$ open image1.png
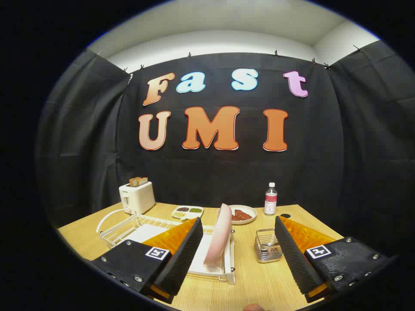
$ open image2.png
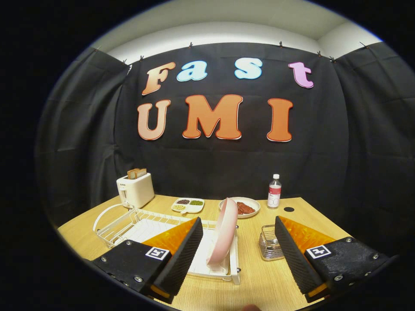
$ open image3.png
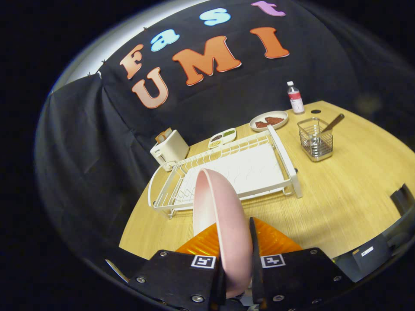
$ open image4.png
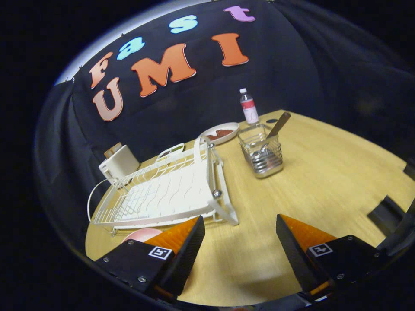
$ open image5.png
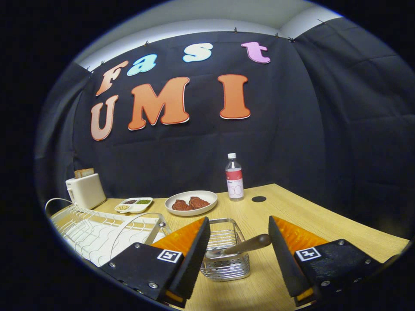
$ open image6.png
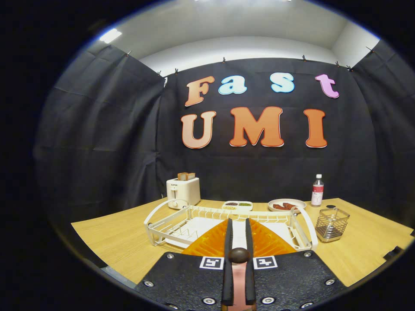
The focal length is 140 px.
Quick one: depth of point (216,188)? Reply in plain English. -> Roughly 0.932 m.
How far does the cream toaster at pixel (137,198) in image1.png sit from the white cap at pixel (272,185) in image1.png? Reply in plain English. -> Around 0.661 m.
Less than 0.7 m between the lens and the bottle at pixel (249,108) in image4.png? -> Yes.
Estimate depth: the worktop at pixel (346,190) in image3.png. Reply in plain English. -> It's 0.170 m away.
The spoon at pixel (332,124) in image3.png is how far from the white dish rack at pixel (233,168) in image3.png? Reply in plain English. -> Roughly 0.341 m.
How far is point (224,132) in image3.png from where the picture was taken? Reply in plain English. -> Maybe 0.846 m.
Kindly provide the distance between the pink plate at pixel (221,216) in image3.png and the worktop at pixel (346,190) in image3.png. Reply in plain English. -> ~0.274 m
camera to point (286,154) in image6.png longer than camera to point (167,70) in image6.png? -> No.
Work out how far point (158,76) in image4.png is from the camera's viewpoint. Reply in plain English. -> Around 0.647 m.
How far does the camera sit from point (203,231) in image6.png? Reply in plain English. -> 0.412 m, roughly.
